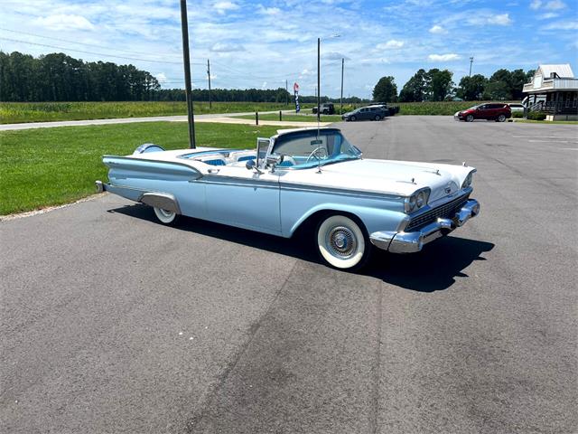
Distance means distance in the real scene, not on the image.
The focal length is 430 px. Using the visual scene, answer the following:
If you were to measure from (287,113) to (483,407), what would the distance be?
50.3m

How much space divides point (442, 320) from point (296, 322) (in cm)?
115

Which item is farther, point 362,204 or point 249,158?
point 249,158

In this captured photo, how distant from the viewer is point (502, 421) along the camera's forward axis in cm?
229

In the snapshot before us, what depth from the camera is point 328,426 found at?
89.0 inches

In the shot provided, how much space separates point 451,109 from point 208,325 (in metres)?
62.9

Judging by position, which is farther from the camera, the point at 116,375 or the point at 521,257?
the point at 521,257

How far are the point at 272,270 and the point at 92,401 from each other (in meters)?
2.23

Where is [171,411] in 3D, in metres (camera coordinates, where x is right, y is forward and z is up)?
(-0.66, 2.38, -1.08)

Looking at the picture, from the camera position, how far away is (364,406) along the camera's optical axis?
2406mm

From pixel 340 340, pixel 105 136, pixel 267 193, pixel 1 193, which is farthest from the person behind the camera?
pixel 105 136

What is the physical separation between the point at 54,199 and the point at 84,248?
2.90 m

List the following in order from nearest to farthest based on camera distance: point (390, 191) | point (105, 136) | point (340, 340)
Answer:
1. point (340, 340)
2. point (390, 191)
3. point (105, 136)

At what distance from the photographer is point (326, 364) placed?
2.80 meters

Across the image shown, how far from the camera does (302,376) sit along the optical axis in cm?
268

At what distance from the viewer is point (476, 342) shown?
3.05m

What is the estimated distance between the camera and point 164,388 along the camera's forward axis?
257 centimetres

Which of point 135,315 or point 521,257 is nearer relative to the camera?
point 135,315

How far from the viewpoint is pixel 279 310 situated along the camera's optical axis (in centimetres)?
354

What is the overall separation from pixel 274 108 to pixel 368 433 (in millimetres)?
73362

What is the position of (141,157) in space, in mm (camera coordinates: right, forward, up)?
(-2070, 5980, 829)

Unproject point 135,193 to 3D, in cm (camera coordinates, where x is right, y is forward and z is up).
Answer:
(-221, 612, 34)

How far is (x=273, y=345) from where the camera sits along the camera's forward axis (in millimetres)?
3023
